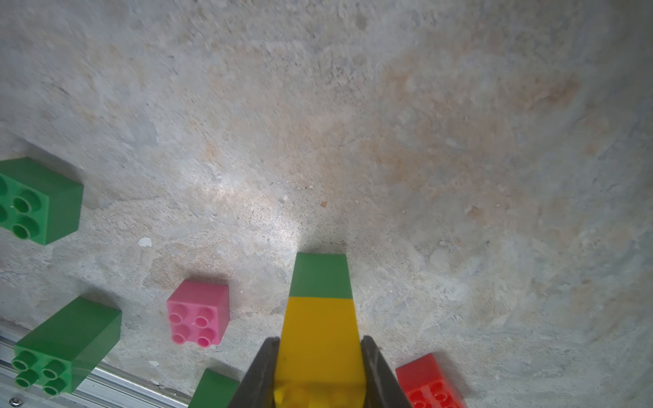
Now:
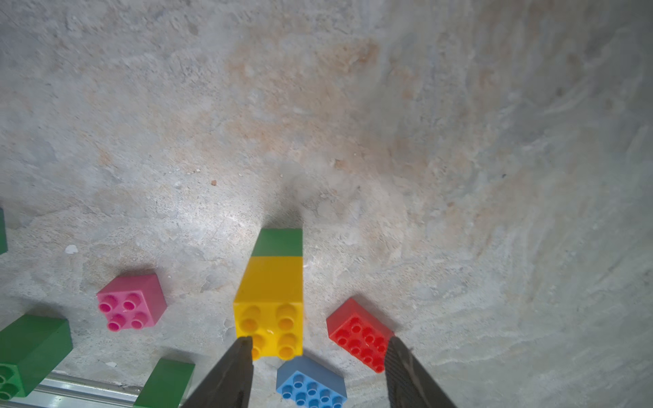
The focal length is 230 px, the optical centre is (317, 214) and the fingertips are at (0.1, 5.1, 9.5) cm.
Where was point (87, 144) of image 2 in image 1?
[195, 133]
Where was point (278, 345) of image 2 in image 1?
out of view
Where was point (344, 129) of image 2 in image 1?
[497, 174]
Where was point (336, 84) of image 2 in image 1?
[508, 121]
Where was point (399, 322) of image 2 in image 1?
[474, 388]
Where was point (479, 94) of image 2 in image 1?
out of view
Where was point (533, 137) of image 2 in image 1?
out of view
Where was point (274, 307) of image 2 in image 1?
out of view
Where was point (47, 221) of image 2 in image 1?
[127, 208]
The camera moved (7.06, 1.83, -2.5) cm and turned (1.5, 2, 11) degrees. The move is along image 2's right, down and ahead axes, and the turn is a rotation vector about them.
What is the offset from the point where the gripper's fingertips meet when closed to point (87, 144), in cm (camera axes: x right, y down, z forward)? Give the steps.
Match in image 1: (195, 133)
Lens distortion: small
With the camera's turn undone = (195, 133) rotated by (-1.5, -2, -11) degrees = (173, 164)
Shift in x = 173 - 87 = 86 px
Pixels from centre = 173 - 317 = -144 px
Depth = (focal length × move right - pixels from centre × move ahead) / shift = (230 × 7.06 - (-144) × (-2.5)) / 86 = (1623.8 - 360) / 86 = 1263.8 / 86 = 14.7 cm
Right of the camera ≈ -14.7 cm
Down from the camera ≈ -4.2 cm
Offset = (right, down, depth) - fingertips = (-14.7, -4.2, 14.7) - (0.1, 5.1, 9.5) = (-14.8, -9.3, 5.2) cm
Between the fingers? no
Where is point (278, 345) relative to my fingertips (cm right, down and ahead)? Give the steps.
Match in image 1: out of view, so can't triangulate
Depth ≈ 11.0 cm
Right of the camera ≈ -1.9 cm
Down from the camera ≈ 5.8 cm
Offset = (right, down, depth) - fingertips = (-1.9, 5.8, 11.0) - (0.1, 5.1, 9.5) = (-2.0, 0.7, 1.5) cm
Between the fingers? maybe
